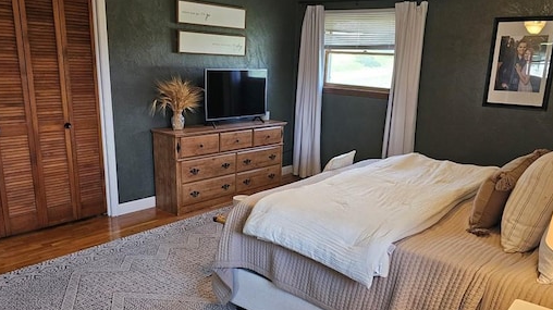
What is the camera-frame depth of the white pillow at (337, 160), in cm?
352.1
